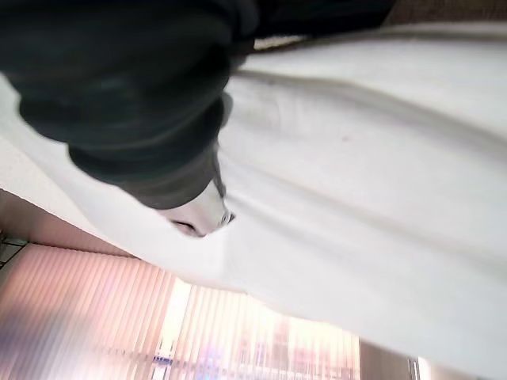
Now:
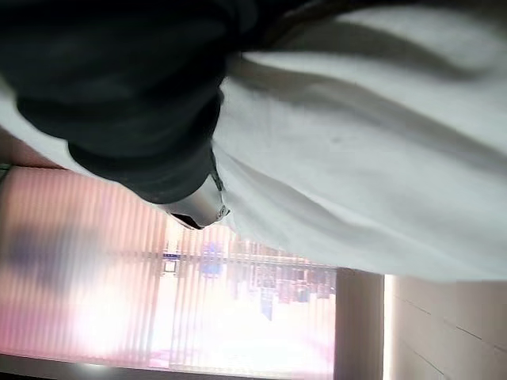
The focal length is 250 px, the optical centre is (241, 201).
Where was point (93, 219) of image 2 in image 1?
[90, 306]
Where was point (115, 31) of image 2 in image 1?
on the gripper
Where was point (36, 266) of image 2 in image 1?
[15, 357]
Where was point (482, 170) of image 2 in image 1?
out of view
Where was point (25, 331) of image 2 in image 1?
out of view
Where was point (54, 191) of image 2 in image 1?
[59, 271]
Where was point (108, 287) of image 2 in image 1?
out of view
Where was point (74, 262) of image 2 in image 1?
[55, 356]
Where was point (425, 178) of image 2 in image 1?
out of view
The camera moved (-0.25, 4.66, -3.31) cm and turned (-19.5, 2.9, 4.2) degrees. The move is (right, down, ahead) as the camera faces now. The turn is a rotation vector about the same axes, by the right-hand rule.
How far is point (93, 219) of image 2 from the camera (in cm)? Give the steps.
In image 1: (90, 306)
Lens distortion: small
With the camera's turn undone = (90, 306) rotated by (19.5, -2.9, -4.2) degrees = (91, 227)
Shift in y = 227 - 219 = 8 px, too small to triangulate
Depth by eye ≈ 173.3 cm
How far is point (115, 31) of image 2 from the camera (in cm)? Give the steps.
In image 1: it moves with the camera, so can't triangulate
Depth by eye ≈ 6.5 cm
